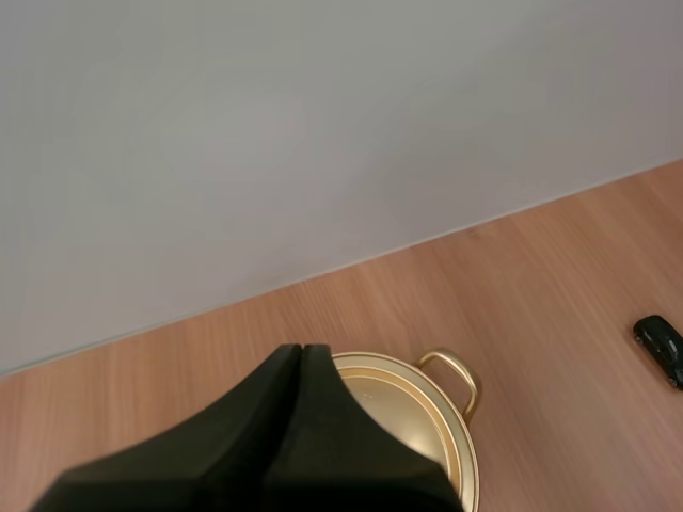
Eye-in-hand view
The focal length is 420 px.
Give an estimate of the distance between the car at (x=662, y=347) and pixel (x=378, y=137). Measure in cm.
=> 30.8cm.
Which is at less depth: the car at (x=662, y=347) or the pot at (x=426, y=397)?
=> The pot.
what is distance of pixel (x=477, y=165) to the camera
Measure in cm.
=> 37.7cm.
